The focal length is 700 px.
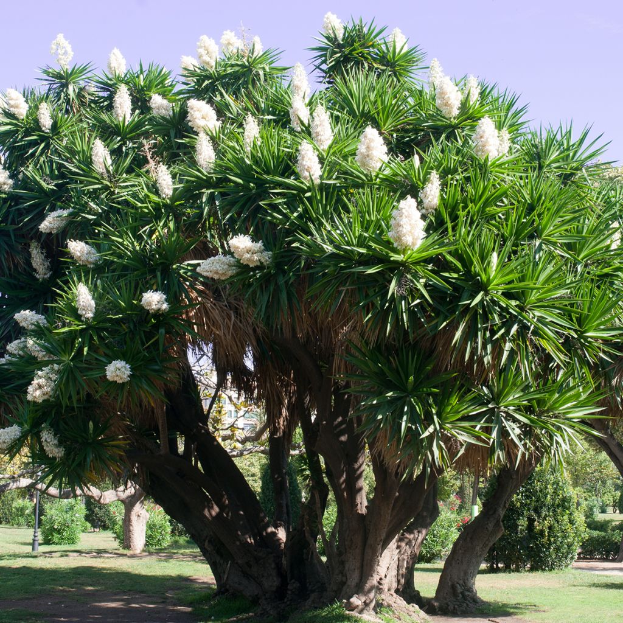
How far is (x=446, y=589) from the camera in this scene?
10992 millimetres

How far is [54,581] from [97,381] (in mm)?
8223

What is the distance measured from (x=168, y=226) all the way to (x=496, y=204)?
3604 mm

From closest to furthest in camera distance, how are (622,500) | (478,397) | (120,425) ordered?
(478,397), (120,425), (622,500)

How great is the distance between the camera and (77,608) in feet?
36.2

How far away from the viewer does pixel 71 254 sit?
818 centimetres

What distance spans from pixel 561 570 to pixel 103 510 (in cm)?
2287

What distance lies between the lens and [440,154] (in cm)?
734

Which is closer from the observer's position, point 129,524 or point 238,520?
point 238,520

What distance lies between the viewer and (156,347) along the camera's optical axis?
25.3 feet

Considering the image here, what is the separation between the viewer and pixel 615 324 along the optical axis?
7.03m

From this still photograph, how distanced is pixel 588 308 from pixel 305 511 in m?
5.35

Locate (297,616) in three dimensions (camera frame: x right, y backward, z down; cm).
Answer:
(-18, -910, 394)

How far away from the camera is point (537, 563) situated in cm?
1598

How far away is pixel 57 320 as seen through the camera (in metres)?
8.16

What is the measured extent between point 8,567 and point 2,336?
8765 millimetres

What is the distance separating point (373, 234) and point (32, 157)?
5721mm

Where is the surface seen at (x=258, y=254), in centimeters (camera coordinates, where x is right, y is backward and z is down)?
(-53, -709, -57)

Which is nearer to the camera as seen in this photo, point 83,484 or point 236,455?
point 83,484

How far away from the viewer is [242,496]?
11023 millimetres

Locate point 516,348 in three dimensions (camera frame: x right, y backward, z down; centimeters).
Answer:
(192, -657, 35)

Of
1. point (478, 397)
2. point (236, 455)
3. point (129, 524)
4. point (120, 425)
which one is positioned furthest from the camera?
point (129, 524)
